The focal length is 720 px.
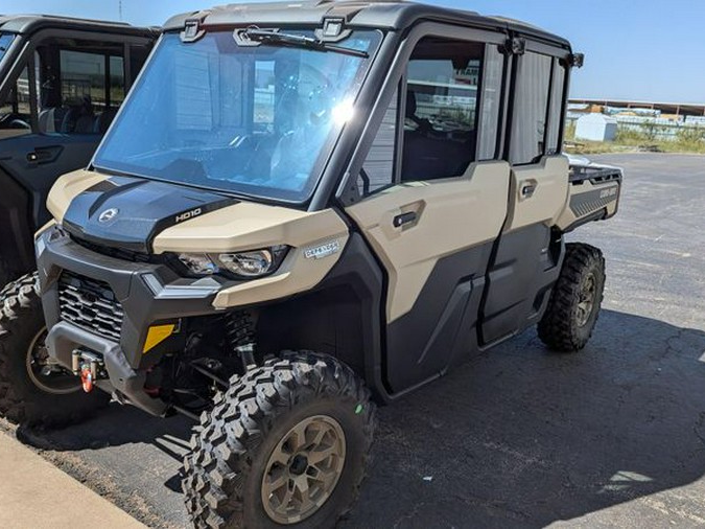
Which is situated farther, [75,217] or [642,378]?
[642,378]

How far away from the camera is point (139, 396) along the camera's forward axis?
9.47ft

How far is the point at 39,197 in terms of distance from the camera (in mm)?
4997

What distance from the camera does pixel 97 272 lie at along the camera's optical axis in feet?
9.30

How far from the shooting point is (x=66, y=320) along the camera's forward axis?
3.12m

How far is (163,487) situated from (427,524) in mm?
1257

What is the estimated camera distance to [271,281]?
271 centimetres

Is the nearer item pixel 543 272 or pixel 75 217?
pixel 75 217

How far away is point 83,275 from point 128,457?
47.0 inches

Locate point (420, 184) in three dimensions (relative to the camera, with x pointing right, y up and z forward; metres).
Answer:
(0.32, 0.38, 3.40)

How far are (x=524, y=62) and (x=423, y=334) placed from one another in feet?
5.61

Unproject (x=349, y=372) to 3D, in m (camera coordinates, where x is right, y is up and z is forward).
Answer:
(-0.01, -0.45, 3.02)

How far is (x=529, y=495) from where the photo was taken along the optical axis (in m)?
3.53

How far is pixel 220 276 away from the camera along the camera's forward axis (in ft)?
9.03

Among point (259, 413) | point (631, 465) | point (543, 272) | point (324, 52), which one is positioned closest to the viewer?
point (259, 413)

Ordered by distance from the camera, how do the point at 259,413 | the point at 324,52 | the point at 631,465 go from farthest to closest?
the point at 631,465 > the point at 324,52 > the point at 259,413

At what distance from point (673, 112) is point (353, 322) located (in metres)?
84.1

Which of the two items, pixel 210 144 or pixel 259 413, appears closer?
pixel 259 413

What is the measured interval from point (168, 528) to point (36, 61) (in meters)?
3.53

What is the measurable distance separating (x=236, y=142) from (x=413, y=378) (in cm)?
146

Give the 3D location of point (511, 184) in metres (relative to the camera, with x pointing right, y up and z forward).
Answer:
(0.90, 0.45, 4.10)

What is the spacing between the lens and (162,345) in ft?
9.26

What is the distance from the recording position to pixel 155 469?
357 cm
